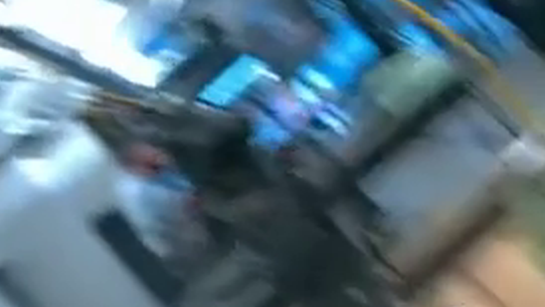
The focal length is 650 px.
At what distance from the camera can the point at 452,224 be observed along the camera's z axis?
2.671 ft

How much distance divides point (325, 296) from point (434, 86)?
45.8cm

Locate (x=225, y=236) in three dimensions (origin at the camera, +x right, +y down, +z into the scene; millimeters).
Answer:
(-44, 81, 622)

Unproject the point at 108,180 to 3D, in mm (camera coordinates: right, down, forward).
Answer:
(-959, 167, 3834)

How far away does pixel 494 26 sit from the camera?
3.52 metres

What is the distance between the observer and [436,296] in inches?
28.04

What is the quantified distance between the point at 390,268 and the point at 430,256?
0.181 ft

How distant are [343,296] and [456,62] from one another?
487 mm

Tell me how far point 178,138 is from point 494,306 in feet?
1.15

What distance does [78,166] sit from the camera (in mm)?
3847

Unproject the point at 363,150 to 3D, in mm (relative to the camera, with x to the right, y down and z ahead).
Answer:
(149, -3, 1051)

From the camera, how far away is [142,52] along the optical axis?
3.66 metres

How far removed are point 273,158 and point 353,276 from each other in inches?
7.51

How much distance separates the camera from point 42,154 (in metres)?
3.84

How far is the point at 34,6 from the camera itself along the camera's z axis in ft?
11.90

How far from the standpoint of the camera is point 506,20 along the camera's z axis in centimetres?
352.2

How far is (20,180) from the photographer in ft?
12.58
